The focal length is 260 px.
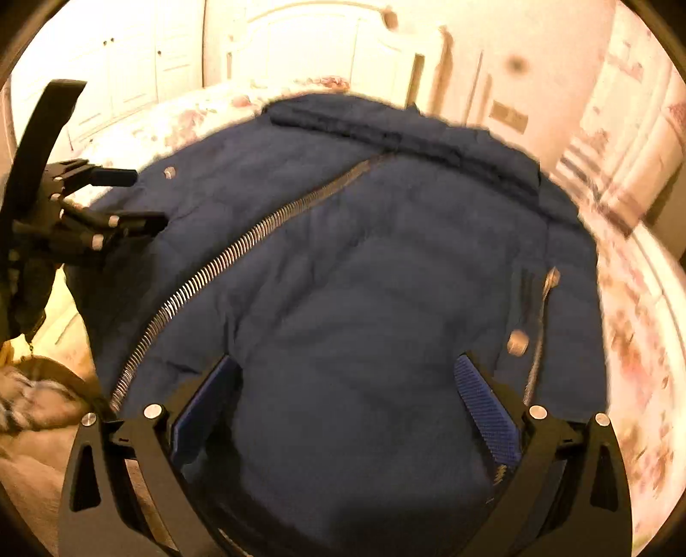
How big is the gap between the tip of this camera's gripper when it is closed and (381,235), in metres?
0.08

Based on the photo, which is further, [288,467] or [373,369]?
[373,369]

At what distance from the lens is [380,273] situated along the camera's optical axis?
0.464 feet

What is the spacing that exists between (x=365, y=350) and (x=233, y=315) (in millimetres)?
62

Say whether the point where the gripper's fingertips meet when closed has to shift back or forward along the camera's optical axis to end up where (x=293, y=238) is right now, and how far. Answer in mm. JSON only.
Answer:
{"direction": "forward", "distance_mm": 22}

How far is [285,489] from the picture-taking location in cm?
7.4

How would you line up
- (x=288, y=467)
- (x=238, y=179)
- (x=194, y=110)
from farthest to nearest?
(x=194, y=110), (x=238, y=179), (x=288, y=467)

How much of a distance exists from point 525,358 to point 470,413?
0.05 m

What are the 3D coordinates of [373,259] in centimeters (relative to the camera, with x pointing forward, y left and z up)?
(14.8, -1.6, 1.3)

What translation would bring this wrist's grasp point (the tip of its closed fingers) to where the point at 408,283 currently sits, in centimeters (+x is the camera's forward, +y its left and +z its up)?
(1.0, -3.3, 3.6)

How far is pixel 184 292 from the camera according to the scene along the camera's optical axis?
120 millimetres

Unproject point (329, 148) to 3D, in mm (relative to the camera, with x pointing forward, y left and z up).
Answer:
(260, 17, 146)

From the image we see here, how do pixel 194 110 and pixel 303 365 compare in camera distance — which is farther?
pixel 194 110

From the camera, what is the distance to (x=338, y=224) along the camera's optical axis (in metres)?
0.17

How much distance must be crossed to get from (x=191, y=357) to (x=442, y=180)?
0.25 m

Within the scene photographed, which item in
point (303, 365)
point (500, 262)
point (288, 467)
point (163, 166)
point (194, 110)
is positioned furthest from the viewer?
point (194, 110)

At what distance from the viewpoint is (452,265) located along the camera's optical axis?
153mm

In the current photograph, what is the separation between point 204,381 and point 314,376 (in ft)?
0.14

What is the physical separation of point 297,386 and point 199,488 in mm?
63

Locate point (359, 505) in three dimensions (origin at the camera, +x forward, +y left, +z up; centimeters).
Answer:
(7.0, -0.5, -8.0)

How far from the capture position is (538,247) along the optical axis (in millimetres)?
183

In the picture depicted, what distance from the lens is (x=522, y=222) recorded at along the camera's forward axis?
203 millimetres

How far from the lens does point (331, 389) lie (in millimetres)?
99

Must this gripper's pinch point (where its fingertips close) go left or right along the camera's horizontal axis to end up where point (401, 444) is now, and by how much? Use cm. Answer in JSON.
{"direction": "right", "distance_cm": 2.0}

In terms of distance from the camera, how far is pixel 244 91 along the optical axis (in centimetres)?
42.6

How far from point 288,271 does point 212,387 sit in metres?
0.07
